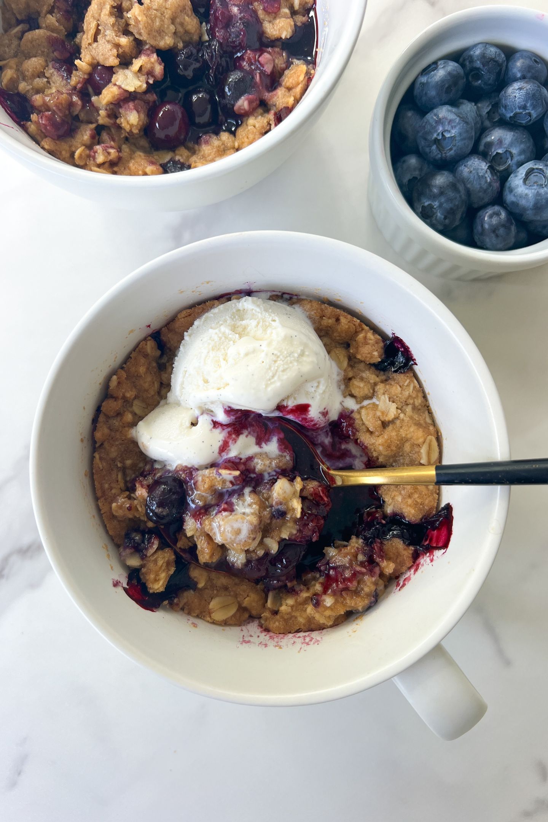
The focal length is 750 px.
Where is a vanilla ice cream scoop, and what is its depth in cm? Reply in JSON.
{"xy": [255, 362], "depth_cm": 17.8}
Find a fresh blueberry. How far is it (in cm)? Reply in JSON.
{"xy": [440, 199], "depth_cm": 18.4}
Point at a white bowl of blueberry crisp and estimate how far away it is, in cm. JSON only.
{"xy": [245, 486], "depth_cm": 18.4}
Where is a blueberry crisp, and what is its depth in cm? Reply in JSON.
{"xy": [256, 471], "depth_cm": 18.5}
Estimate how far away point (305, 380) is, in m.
0.181
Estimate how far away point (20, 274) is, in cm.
21.9
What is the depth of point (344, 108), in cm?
21.4
